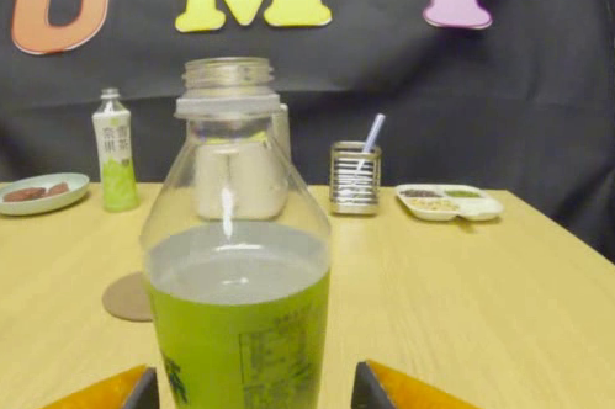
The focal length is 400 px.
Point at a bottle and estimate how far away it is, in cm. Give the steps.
Position in the image: (234, 238)
Opposite edges: (146, 277), (328, 277)
Size in pixels = 328 − 146 = 182 px
Real size ≈ 5.3 cm
Distance from the camera = focal length × real size ÷ size in pixels = 400 × 5.3 ÷ 182 = 11.6 cm
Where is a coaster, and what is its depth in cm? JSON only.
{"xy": [126, 299], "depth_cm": 31.9}
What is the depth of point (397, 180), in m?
0.758
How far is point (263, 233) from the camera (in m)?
0.109
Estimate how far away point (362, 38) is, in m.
0.674
